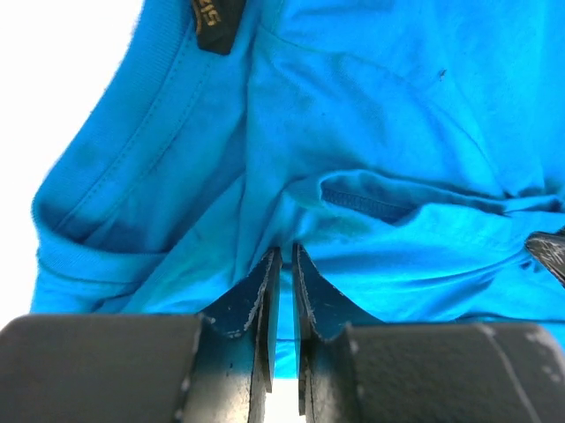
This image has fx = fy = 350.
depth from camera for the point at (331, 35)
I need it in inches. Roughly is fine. 4 in
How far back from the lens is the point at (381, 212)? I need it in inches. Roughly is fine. 6 in
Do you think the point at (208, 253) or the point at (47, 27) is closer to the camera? The point at (47, 27)
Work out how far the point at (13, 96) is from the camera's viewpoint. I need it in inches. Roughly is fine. 4 in
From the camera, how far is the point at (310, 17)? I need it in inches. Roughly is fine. 4 in
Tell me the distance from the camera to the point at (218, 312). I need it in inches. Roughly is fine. 3 in
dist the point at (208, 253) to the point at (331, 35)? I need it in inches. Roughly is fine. 3 in
